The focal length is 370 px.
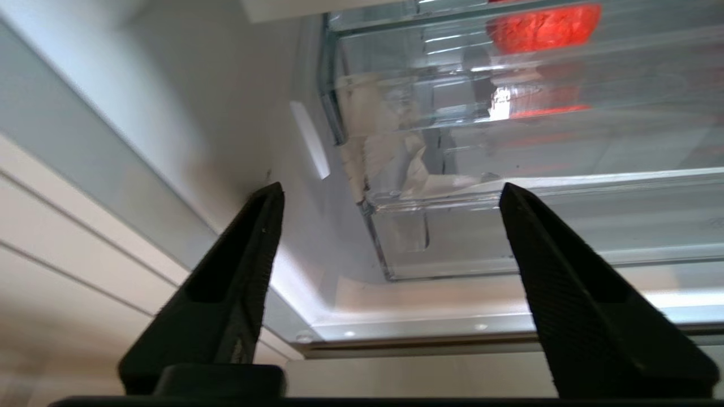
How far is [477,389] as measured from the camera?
22.4 centimetres

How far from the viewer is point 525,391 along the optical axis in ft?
0.73

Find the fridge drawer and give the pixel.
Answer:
(453, 112)

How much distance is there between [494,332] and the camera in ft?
0.75
